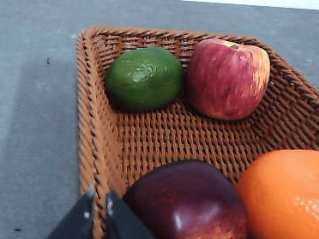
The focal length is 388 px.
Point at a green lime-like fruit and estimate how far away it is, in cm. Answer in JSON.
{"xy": [145, 80], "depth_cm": 33.5}
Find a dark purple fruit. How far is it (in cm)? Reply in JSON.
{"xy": [189, 214], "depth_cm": 19.2}
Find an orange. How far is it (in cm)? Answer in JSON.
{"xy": [304, 209], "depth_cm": 20.6}
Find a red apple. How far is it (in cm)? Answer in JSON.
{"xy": [229, 78], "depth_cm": 33.0}
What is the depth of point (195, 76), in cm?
34.9
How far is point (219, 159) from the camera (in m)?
0.319
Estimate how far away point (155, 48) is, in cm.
36.2
